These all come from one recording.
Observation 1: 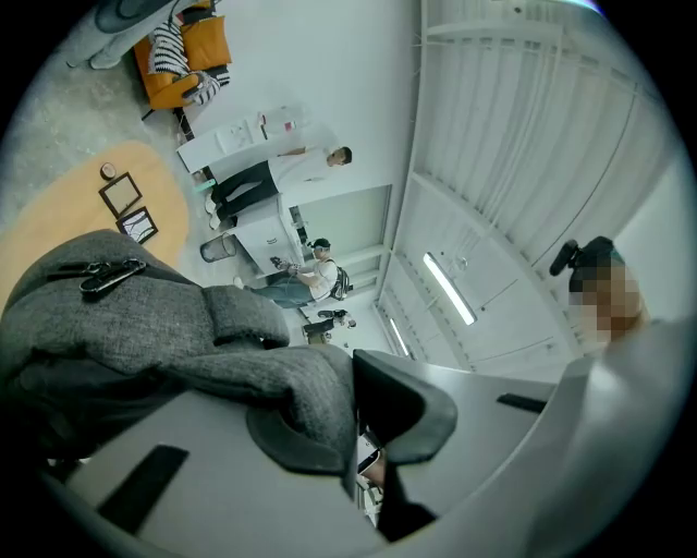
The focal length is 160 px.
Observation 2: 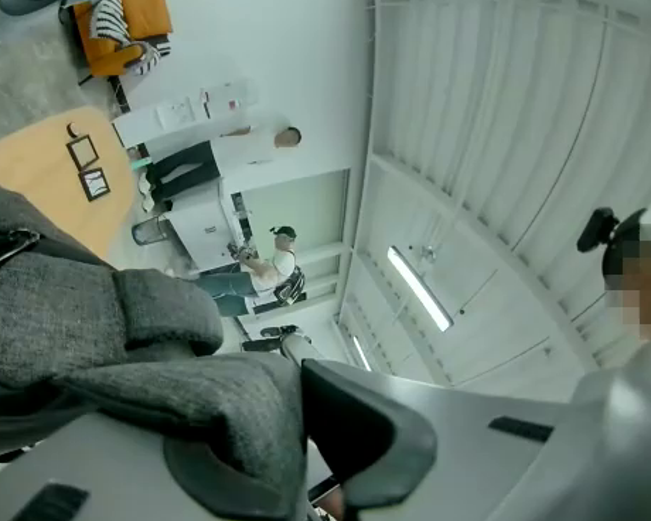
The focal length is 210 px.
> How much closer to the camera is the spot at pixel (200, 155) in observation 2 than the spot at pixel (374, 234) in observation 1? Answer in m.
1.5 m
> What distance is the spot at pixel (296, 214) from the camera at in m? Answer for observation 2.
roughly 3.0 m
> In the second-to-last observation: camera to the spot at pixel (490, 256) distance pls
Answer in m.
roughly 1.4 m
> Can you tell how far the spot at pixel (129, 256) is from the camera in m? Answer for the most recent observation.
roughly 1.1 m
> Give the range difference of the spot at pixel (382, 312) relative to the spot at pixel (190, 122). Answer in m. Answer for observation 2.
roughly 2.3 m
